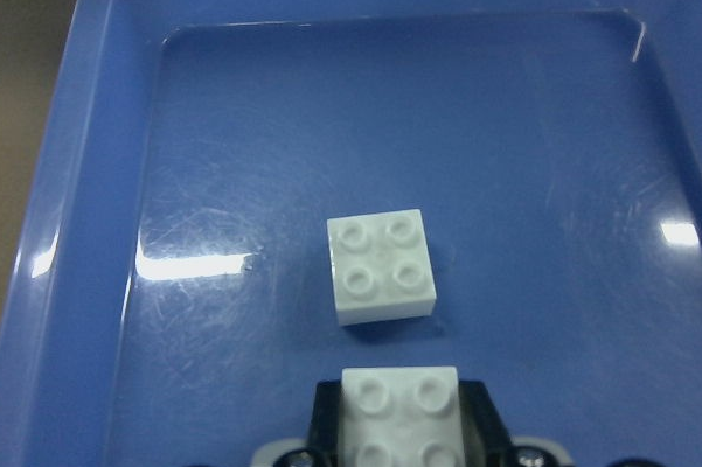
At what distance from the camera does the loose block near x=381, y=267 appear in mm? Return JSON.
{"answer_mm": 172}
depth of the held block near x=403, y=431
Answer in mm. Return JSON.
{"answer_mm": 143}
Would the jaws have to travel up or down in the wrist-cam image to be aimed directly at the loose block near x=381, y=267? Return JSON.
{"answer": "up"}
